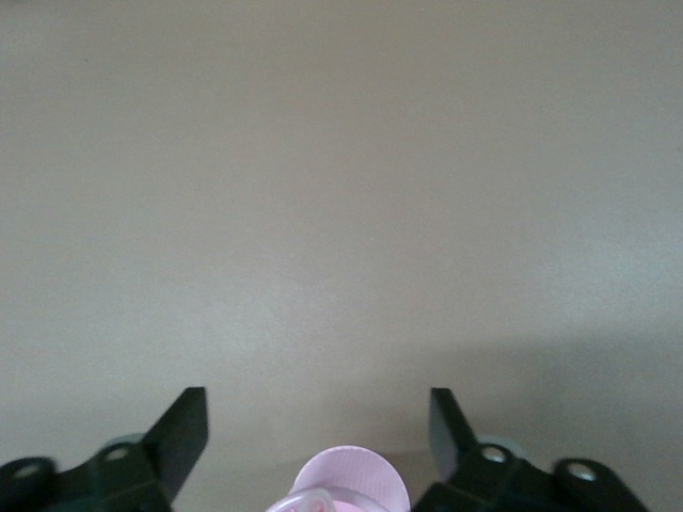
Operator: Distance of the surface at (203, 419) from camera < 20 centimetres? Return a boolean.
Robot: True
Operator: Check which of the surface at (479, 476) and the surface at (131, 155) is farther from the camera.
Robot: The surface at (131, 155).
Operator: I'm trying to figure out how much farther back the surface at (25, 448) is than the surface at (151, 453). Any idea?
Robot: About 20.1 centimetres.
Operator: distance from camera to the surface at (428, 479)?
Robot: About 28.0 centimetres.
Operator: Estimate the camera's range to the surface at (608, 347).
Robot: About 28.2 centimetres.
Operator: What's the length of the vector from the surface at (25, 448) to the surface at (608, 347)?
Robot: About 43.7 centimetres.
